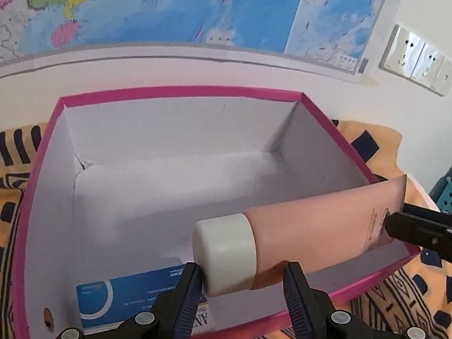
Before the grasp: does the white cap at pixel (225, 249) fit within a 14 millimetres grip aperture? no
